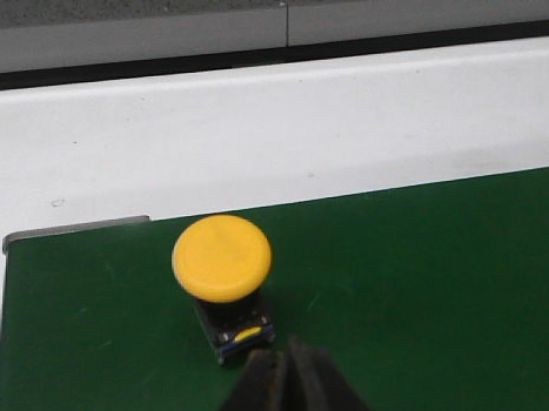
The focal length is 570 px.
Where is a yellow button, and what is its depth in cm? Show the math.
Pixel: (221, 257)
Endpoints: (172, 258), (270, 258)
Size in the image = 270 - 172 = 98 px
Physical size ≈ 3.9 cm
Distance = focal length × physical size / size in the image = 570 × 3.9 / 98 = 22.7 cm
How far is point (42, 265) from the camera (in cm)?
30.5
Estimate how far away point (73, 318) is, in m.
0.291
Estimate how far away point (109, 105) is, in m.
0.450
